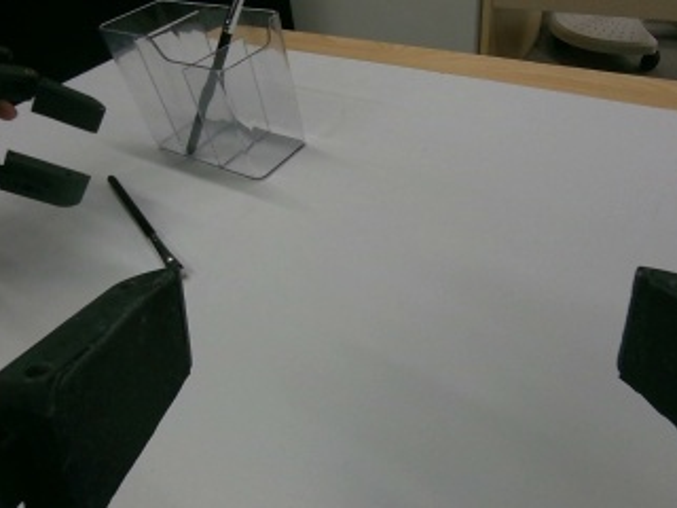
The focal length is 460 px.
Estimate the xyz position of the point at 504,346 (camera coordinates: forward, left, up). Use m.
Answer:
(0.217, -0.080, -0.044)

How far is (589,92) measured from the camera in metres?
0.41

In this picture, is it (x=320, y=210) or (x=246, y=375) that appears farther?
(x=320, y=210)

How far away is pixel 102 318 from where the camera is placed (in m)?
0.07

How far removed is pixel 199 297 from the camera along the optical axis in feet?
0.89

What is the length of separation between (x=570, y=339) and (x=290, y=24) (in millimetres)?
1679

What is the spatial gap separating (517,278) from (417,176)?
11.1cm

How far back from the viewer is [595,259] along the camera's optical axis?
0.807 ft

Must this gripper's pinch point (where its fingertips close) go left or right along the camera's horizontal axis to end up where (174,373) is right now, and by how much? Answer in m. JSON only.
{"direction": "left", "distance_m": 0.044}

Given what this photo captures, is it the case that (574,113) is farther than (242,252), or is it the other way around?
(574,113)

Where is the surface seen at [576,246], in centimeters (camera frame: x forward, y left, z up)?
(25.5, -13.6, 0.4)

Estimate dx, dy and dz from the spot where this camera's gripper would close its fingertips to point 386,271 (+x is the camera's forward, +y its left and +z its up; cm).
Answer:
(15.2, -1.3, -0.4)

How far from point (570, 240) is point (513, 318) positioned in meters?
0.07

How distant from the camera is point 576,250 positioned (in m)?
0.25

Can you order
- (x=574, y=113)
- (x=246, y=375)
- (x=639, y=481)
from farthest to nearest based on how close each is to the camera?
(x=574, y=113), (x=246, y=375), (x=639, y=481)

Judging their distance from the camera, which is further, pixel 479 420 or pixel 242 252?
pixel 242 252

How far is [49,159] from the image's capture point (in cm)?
41.9

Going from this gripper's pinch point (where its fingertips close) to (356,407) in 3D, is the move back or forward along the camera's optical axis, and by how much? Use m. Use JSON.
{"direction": "forward", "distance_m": 0.095}

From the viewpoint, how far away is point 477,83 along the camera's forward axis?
409 millimetres

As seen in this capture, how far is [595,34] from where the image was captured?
1547mm

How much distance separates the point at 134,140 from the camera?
16.66 inches

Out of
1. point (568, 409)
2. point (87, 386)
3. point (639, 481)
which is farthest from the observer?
point (568, 409)

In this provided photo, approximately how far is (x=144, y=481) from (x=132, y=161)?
0.28 m

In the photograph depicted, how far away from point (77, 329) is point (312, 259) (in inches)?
8.40

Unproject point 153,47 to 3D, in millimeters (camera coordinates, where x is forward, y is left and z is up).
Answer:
(310, 123, 137)

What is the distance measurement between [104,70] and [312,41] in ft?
0.83

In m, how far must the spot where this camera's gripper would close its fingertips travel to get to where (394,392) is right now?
0.11
